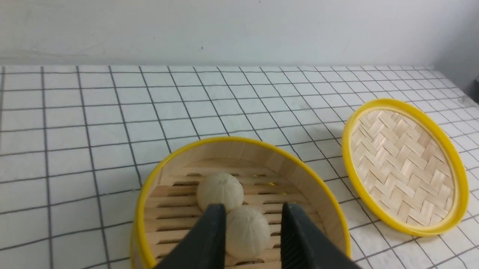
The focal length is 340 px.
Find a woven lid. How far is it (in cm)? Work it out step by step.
Pixel: (405, 169)
Edges: (363, 106), (445, 229)
Apparent size = √((445 - 363)² + (229 - 106)²) = 148 px
True size ≈ 21.4 cm
Depth = focal length · true size / apparent size = 340 · 21.4 / 148 = 49.2 cm
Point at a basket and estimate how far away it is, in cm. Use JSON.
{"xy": [278, 179], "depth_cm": 44.1}
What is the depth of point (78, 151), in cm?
41.7
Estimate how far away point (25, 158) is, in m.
0.39
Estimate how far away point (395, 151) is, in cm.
54.9
